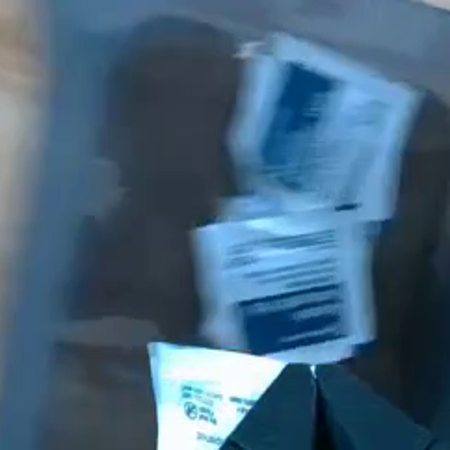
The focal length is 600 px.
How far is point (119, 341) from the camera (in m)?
0.200
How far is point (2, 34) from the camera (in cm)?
17.9
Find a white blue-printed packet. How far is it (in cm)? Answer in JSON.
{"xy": [322, 116], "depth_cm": 19.6}
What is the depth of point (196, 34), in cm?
18.9
